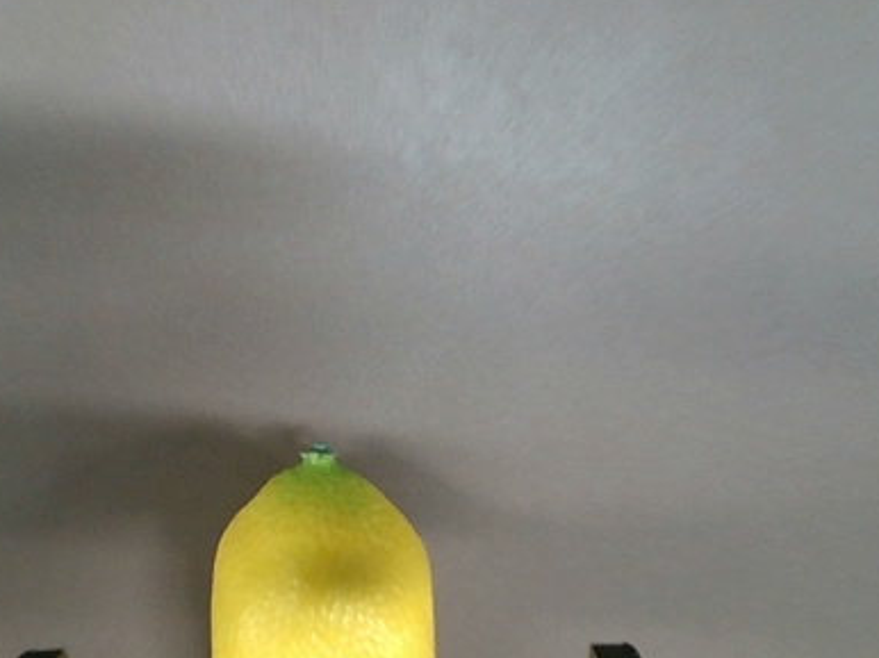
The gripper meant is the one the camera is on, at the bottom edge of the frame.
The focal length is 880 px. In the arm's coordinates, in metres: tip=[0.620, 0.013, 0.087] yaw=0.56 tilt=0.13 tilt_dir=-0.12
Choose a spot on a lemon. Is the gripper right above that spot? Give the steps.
Lemon: at (322, 570)
Spot straight below the gripper: (325, 572)
Gap right in the picture ≈ -0.001 m
Gap up in the picture ≈ 0.000 m
Picture right, in the arm's axes = (cos(yaw), sin(yaw)) = (cos(0.56), sin(0.56)) = (0.847, 0.531)
Picture up, in the arm's axes = (-sin(yaw), cos(yaw)) = (-0.531, 0.847)
Move = gap right × picture right + gap up × picture up = -0.001 × (0.847, 0.531) + 0.000 × (-0.531, 0.847) = (-0.001, -0.001) m
New position = tip + move = (0.620, 0.013) + (-0.001, -0.001) = (0.619, 0.012) m
Distance to move = √((-0.001)² + (-0.001)²) = 0.001 m
Lined up (within 0.02 m)? 0.001 < 0.02, so yes
